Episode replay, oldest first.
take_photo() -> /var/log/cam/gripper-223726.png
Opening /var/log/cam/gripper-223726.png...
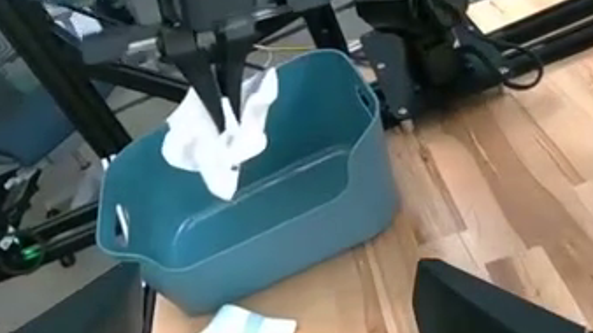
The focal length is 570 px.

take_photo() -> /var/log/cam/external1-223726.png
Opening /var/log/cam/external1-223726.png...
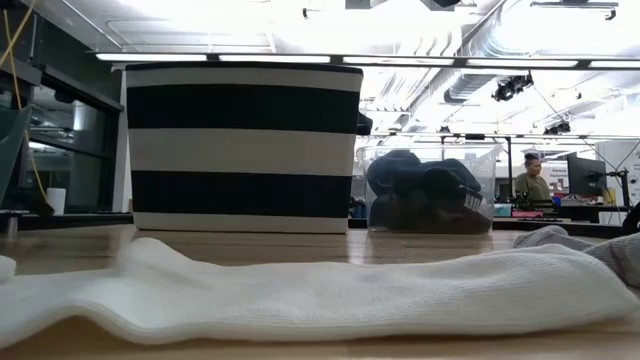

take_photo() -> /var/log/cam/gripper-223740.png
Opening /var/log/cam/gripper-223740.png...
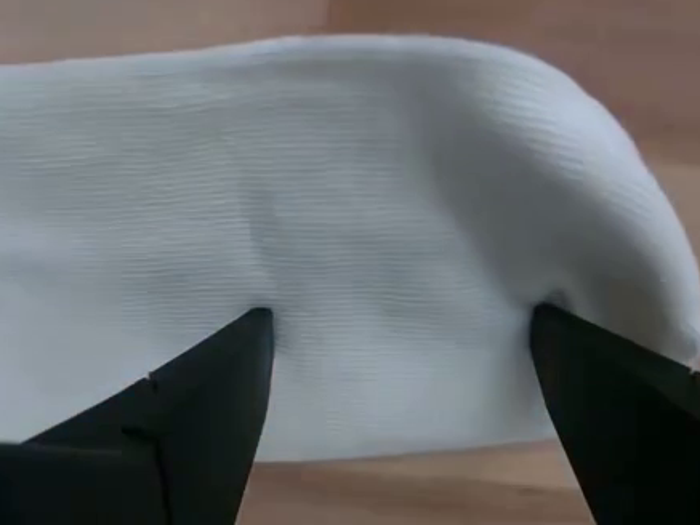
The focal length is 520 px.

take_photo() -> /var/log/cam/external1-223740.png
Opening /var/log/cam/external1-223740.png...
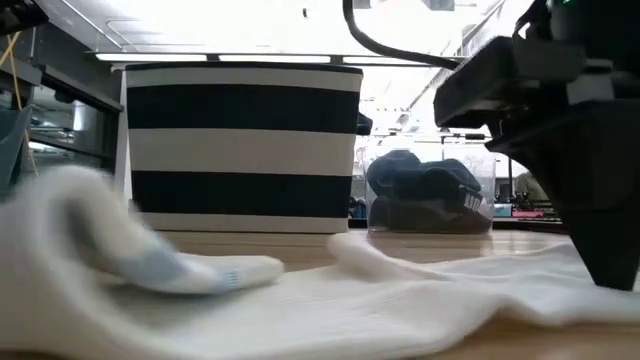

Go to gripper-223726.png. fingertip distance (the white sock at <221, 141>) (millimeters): 319
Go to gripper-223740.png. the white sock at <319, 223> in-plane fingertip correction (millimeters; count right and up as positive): (-19, +22)
